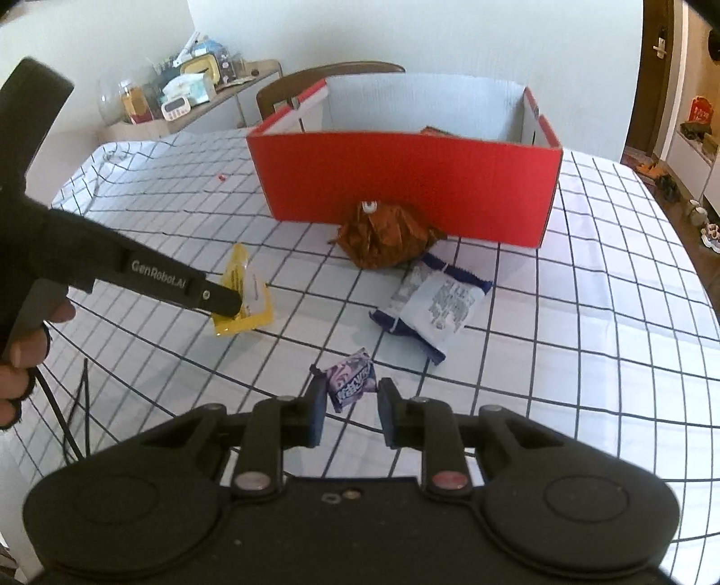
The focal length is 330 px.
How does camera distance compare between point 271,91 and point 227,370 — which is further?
point 271,91

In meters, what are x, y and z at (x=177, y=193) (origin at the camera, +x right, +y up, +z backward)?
(-0.286, 0.182, -0.467)

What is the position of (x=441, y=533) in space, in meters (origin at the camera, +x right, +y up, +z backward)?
(0.014, -0.036, -0.043)

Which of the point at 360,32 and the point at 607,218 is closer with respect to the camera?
the point at 607,218

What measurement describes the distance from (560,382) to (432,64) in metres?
1.11

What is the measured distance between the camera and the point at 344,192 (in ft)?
0.99

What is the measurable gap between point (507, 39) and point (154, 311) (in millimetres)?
1176

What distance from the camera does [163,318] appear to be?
0.972 feet

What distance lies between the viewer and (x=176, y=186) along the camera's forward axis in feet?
1.60

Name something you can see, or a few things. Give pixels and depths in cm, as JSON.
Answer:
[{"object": "purple candy", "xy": [350, 380], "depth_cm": 14.3}]

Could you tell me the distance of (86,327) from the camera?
0.31m

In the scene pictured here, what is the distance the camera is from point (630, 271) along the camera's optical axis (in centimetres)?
25.2

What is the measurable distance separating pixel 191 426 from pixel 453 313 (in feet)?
0.65

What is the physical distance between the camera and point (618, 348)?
20.8cm

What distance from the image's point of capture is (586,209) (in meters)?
0.32

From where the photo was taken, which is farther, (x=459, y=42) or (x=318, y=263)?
(x=459, y=42)

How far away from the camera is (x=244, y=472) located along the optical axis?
5.8cm

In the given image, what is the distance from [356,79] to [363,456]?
45.1 cm
